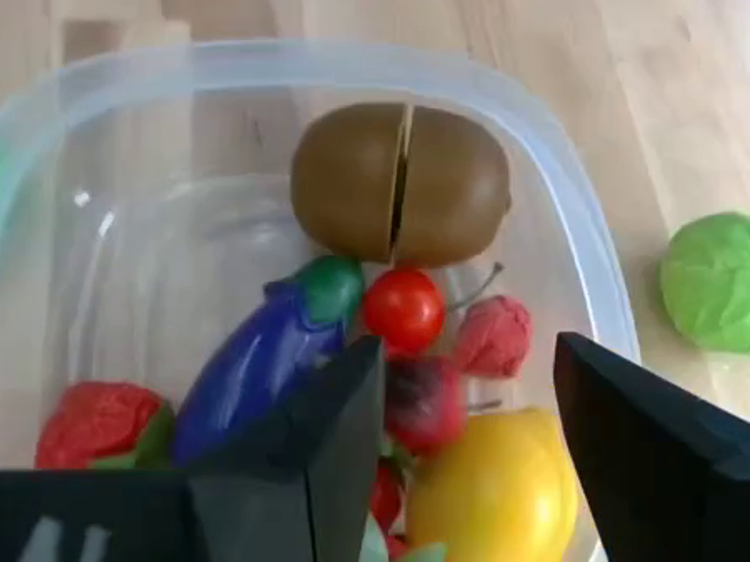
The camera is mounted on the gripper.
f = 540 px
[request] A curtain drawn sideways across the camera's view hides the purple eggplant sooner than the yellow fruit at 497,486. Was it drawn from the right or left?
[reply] left
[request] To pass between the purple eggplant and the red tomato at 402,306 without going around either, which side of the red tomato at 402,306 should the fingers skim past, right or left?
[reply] left
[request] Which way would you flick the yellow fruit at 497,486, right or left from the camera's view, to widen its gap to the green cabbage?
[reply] left
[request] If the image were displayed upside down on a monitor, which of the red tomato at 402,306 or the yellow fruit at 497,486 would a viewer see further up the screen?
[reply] the yellow fruit
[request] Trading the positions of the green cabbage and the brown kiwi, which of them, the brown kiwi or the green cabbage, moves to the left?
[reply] the green cabbage
